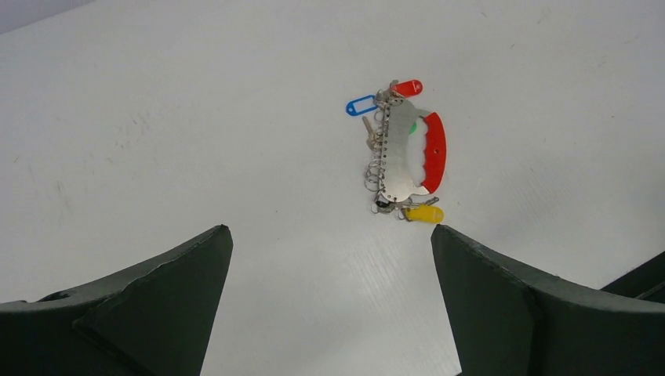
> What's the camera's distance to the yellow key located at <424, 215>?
0.433 meters.
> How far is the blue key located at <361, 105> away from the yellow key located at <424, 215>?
0.178 meters.
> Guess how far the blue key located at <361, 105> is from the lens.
0.483 meters.
